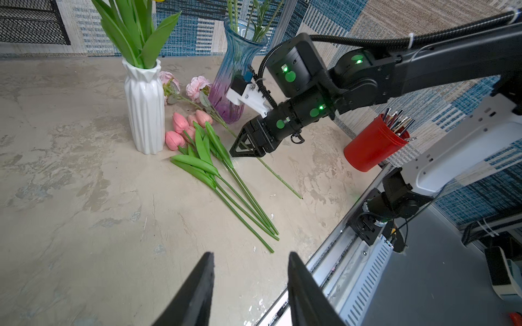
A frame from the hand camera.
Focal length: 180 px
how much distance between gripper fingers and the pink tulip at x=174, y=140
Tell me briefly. Estimated at 35.4 cm.
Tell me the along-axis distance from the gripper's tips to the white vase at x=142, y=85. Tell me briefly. 23.2 cm or so.
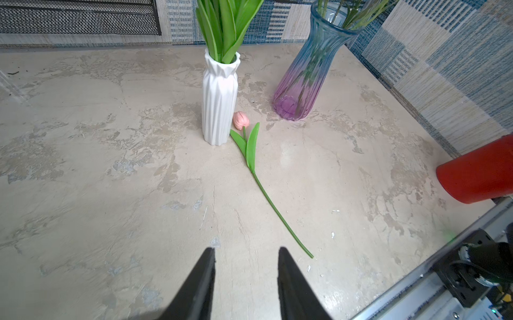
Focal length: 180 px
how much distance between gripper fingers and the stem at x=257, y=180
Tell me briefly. Estimated at 27.6 cm.
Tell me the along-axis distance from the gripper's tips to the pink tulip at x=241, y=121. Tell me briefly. 34.8 cm or so.
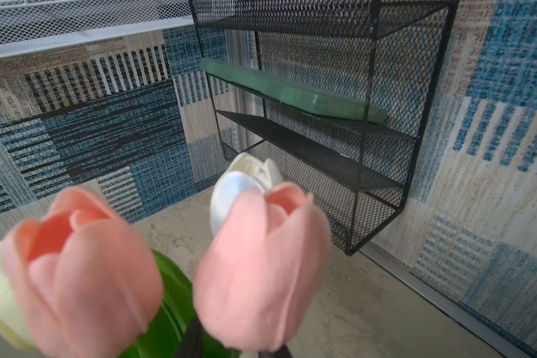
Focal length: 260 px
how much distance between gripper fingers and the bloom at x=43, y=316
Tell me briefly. Estimated at 6.0 cm.
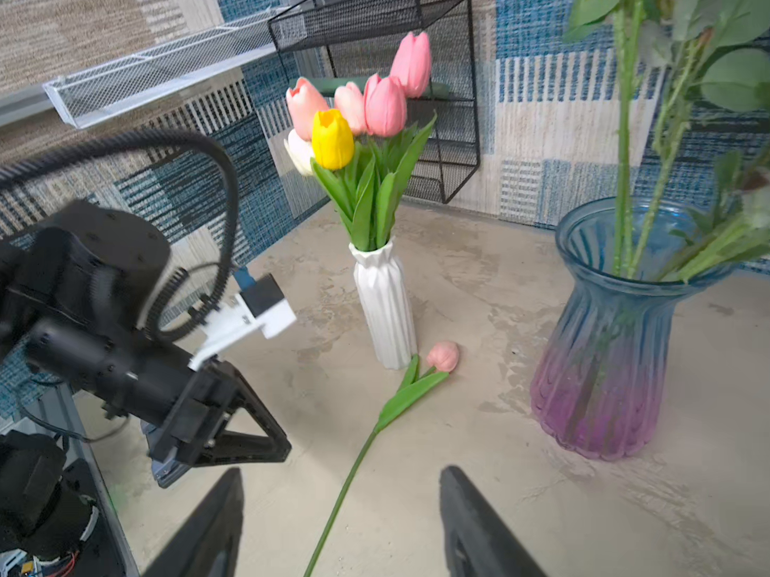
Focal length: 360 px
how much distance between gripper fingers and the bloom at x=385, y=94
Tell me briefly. Estimated at 27.4 cm.
